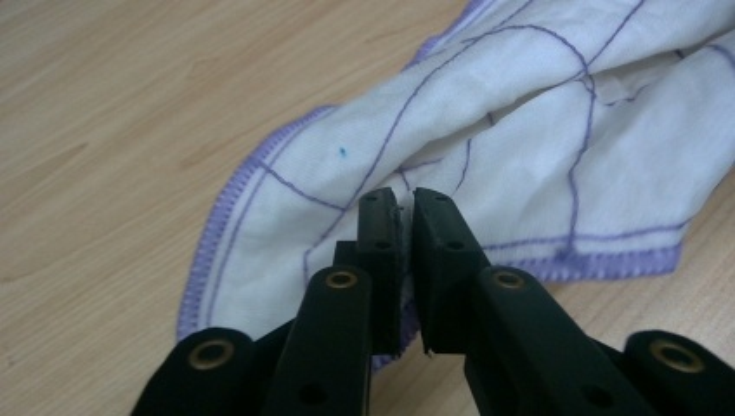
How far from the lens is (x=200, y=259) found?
0.383ft

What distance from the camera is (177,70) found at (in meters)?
0.22

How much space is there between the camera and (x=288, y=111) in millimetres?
191

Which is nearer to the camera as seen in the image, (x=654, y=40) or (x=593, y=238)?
(x=593, y=238)

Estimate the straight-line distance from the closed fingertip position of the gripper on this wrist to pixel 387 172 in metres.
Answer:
0.02

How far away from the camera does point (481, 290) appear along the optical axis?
0.229 feet

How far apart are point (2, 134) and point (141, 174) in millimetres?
103

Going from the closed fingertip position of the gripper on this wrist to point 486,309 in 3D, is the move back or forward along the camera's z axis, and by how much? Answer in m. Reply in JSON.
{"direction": "back", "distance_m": 0.045}

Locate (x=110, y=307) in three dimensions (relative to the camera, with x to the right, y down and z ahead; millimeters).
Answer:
(-107, 41, 154)

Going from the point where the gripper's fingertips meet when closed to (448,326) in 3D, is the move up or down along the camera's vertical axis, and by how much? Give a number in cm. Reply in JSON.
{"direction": "down", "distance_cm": 2.3}

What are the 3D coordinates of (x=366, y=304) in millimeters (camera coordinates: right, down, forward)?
(0, 17, 66)

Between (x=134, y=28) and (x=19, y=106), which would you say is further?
(x=134, y=28)

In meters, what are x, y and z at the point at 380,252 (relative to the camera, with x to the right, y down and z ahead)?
(0.003, 0.009, 0.077)

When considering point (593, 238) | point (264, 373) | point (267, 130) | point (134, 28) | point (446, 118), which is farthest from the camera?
point (134, 28)

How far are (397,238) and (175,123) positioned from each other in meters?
0.16

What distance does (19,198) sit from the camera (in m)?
0.19

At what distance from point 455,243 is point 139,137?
18.8cm

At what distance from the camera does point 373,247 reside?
79mm

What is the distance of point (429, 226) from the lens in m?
0.08

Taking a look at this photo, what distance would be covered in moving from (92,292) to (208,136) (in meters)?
0.09

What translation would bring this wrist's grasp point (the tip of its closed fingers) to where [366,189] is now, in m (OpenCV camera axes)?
(-0.010, -0.008, 0.007)

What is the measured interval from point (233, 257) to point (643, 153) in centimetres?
12.2

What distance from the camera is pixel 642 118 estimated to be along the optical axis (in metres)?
0.11

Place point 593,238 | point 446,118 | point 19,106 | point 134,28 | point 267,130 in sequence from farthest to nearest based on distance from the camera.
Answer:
1. point 134,28
2. point 19,106
3. point 267,130
4. point 446,118
5. point 593,238

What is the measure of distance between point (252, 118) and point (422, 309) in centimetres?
14.7

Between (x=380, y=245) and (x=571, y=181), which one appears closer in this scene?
(x=380, y=245)

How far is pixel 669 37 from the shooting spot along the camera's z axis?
0.429 feet
